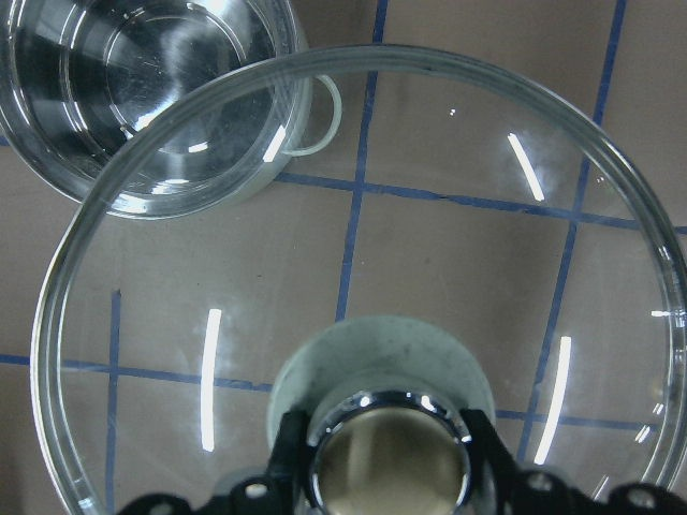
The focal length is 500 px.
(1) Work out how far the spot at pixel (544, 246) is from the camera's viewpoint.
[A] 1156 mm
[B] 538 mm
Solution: B
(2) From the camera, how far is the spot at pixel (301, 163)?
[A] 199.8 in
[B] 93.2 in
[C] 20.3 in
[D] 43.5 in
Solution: C
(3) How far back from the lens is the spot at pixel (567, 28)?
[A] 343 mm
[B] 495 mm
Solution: B
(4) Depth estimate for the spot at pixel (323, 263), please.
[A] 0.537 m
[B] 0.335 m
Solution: A
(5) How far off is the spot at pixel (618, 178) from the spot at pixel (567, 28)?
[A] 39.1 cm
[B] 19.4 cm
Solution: A
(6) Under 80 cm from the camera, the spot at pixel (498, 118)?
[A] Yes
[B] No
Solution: A
